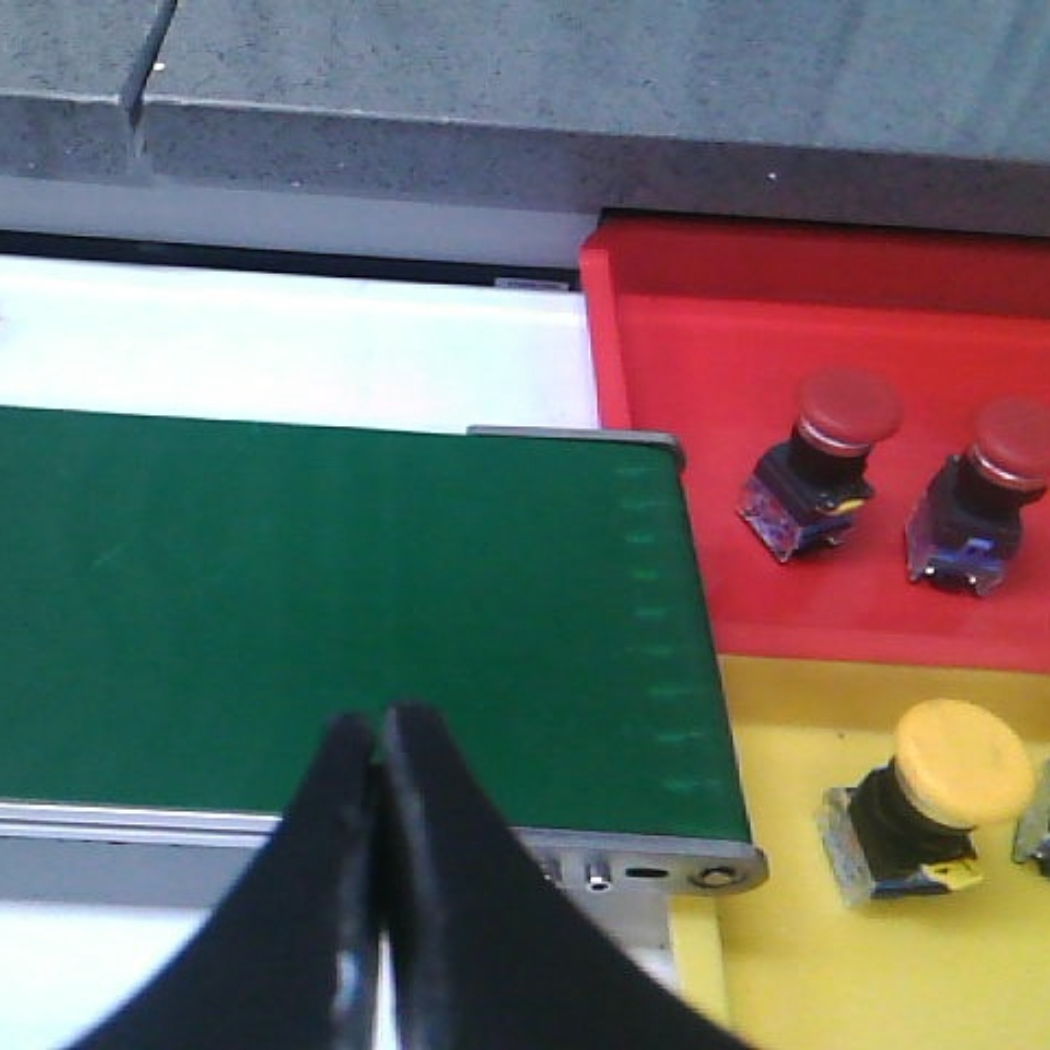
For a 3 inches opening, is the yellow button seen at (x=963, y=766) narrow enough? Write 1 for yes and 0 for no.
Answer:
1
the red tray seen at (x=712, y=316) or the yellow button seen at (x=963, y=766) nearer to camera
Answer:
The yellow button.
